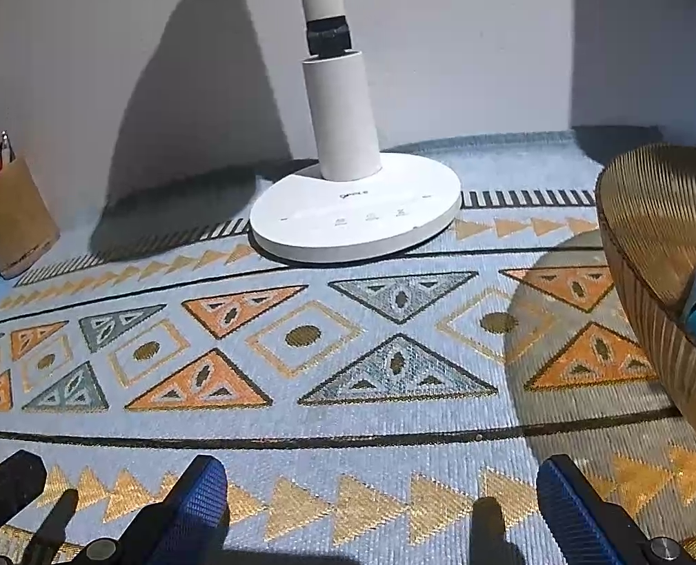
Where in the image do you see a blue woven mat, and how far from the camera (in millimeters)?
(305,406), 180 millimeters

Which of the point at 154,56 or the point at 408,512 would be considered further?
the point at 154,56

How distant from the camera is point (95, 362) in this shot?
0.234m

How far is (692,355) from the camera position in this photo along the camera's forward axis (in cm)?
8.1

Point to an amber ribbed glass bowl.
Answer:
(670, 214)

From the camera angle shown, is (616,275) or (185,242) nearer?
(616,275)

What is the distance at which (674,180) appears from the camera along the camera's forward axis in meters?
0.194

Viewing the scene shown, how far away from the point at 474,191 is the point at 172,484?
0.936 feet

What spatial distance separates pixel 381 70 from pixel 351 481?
0.332 metres

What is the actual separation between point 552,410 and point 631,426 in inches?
1.41

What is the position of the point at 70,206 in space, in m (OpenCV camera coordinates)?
(-0.345, -0.107, 0.444)

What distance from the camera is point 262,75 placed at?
1.171 ft

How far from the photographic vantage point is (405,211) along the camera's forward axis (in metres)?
0.272

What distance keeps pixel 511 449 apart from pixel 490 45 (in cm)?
33.2

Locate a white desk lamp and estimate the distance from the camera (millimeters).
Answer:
[354, 200], 298 millimeters

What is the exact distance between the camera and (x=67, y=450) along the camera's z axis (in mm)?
179

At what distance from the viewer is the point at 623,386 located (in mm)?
154

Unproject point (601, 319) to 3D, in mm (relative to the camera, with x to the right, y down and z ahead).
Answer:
(129, 15, 189)

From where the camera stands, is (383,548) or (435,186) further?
(435,186)

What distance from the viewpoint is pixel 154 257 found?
0.329 m
